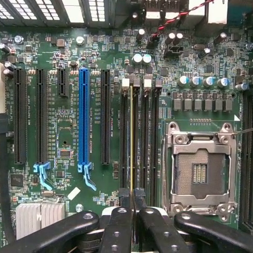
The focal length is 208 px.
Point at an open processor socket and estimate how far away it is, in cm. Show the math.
Location: (198, 169)
Opposite edges: (171, 172), (236, 171)
Size in pixels = √((236 - 171)² + (172 - 171)²) = 65 px
Actual size ≈ 6.8 cm
Depth = focal length × actual size / size in pixels = 208 × 6.8 / 65 = 21.8 cm
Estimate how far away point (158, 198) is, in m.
0.212
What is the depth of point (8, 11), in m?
0.174
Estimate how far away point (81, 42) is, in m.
0.202
